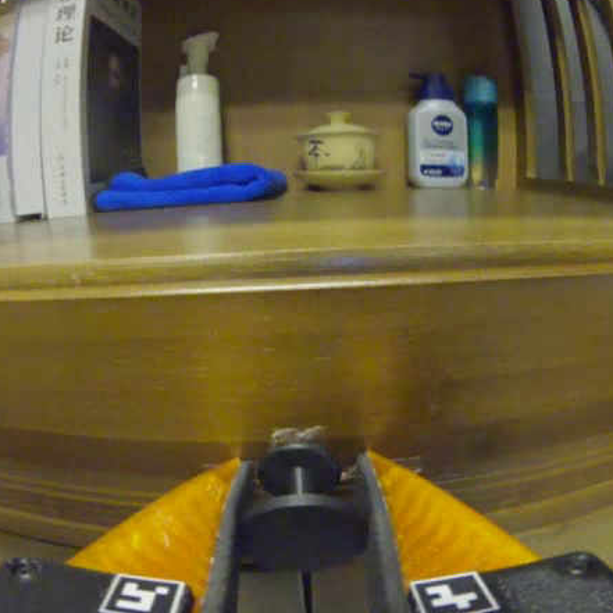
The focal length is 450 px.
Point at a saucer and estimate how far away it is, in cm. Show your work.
Location: (339, 178)
Endpoints: (300, 180), (378, 180)
Apparent size = 378 - 300 = 78 px
Physical size ≈ 7.0 cm
Depth = focal length · physical size / apparent size = 450 · 7.0 / 78 = 40.4 cm
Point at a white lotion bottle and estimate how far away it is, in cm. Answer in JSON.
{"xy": [435, 134], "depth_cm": 40.8}
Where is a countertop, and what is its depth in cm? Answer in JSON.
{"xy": [299, 245], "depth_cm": 13.2}
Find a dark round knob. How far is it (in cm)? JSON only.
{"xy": [302, 502], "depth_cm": 9.9}
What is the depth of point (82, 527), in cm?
14.6
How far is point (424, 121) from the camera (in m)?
0.41
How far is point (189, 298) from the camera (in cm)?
11.7
